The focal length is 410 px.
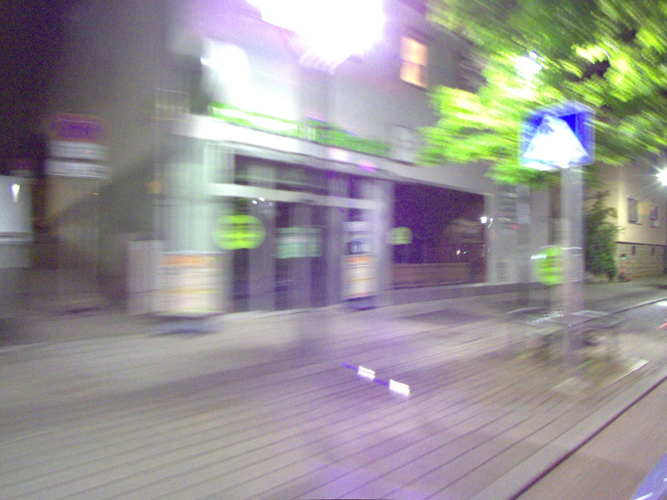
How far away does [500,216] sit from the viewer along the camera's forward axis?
12.6m

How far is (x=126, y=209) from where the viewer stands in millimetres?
9480

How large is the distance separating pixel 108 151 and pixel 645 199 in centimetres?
2483

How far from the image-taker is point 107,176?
440 inches

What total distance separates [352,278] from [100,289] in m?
5.16

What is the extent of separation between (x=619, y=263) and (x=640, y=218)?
4.69m

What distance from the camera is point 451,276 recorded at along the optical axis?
11.5m

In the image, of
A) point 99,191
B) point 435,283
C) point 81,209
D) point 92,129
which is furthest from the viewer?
point 81,209

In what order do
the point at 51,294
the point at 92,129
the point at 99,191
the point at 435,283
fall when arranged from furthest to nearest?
the point at 99,191 > the point at 435,283 > the point at 51,294 > the point at 92,129

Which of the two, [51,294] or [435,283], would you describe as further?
[435,283]

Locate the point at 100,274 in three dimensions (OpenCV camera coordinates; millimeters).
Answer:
(-5619, 565, 10255)

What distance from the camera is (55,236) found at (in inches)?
751

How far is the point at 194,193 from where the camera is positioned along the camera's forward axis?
6763 millimetres

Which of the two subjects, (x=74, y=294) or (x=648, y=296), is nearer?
(x=74, y=294)

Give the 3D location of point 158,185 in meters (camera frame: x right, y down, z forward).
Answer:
(-3.16, -1.13, 7.60)

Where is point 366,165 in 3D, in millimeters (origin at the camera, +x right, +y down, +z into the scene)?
(745, -1784, 9040)

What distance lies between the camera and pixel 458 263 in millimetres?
11624

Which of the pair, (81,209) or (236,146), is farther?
(81,209)

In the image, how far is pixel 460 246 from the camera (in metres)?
13.1

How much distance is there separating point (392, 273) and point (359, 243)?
51.0 inches

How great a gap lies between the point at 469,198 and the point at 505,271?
8.12 ft

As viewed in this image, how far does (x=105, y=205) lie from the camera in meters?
11.5

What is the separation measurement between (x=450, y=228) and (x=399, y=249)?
13.5ft
